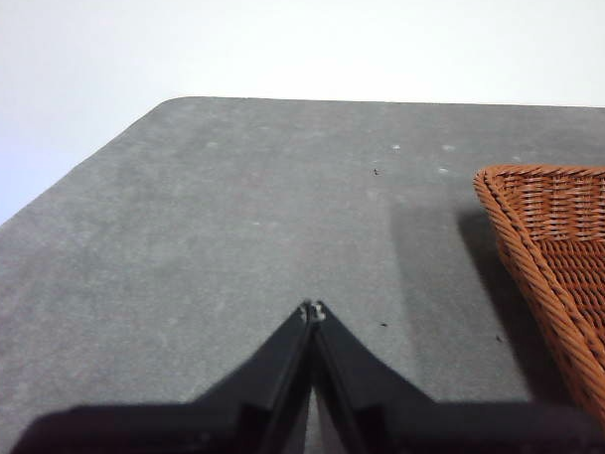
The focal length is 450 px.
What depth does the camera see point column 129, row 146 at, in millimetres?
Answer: 576
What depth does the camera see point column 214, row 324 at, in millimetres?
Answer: 304
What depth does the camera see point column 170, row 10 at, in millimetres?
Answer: 689
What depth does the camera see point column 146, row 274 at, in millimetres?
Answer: 350
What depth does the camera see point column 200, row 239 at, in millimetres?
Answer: 391
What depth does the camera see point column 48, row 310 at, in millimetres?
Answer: 316
